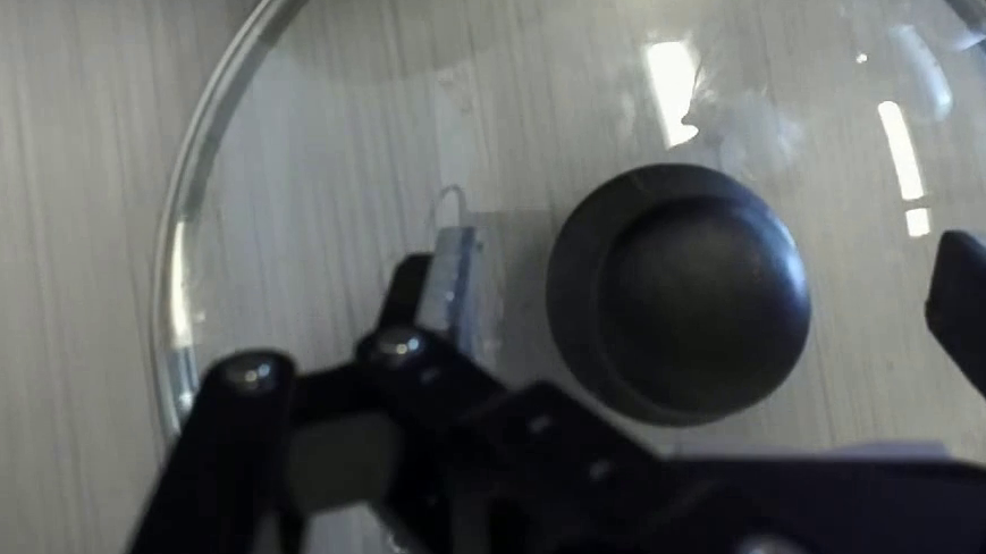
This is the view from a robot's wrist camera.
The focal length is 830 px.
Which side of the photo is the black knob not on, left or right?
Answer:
left
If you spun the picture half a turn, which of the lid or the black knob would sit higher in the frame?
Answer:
the black knob
